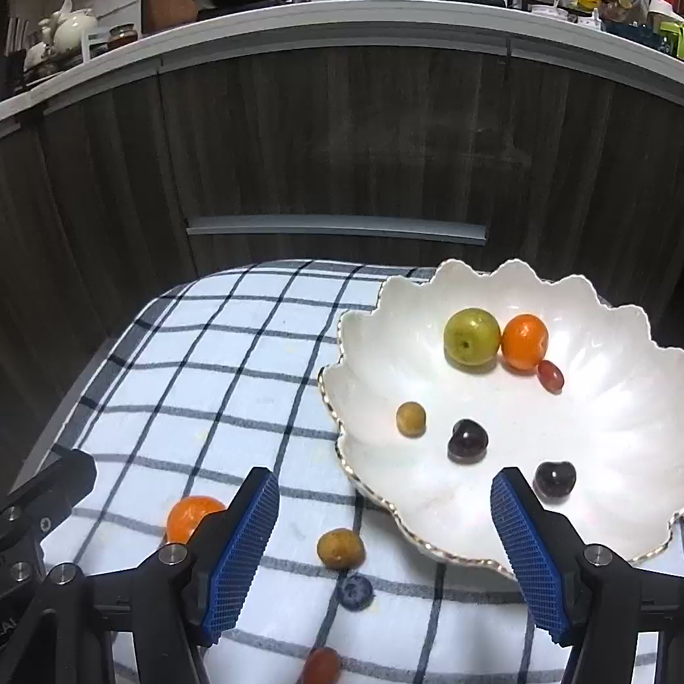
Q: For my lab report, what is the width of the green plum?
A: about 4.6 cm
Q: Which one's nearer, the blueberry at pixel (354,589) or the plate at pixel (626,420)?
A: the blueberry
